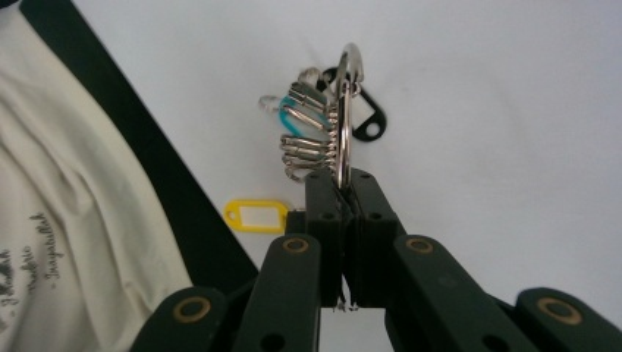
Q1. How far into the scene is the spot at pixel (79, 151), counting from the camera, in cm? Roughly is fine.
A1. Roughly 30 centimetres

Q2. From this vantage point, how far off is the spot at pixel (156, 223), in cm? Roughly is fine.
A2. Roughly 32 centimetres

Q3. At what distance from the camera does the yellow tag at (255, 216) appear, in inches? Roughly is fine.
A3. Roughly 8 inches

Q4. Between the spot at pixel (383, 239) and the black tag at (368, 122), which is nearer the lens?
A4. The spot at pixel (383, 239)

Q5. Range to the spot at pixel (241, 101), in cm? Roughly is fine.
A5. Roughly 20 centimetres

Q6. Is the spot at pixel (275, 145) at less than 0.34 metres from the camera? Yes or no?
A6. Yes

